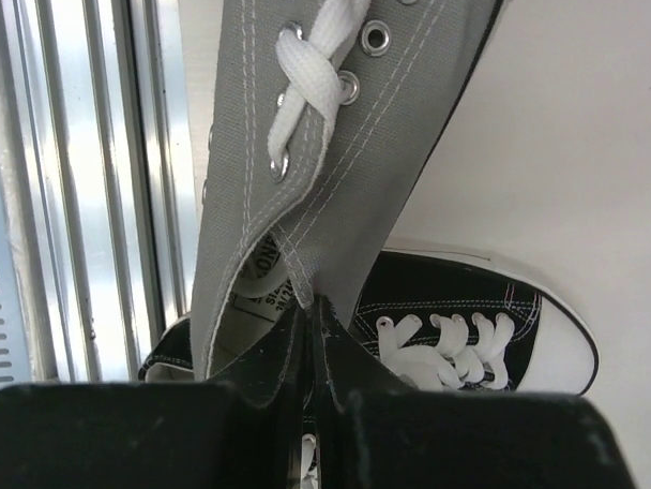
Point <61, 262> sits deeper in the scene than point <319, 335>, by 18.3 cm.
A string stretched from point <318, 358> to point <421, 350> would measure 14.1 cm.
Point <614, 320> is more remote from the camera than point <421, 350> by 8.7 cm.
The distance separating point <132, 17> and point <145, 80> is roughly 4.1 cm.
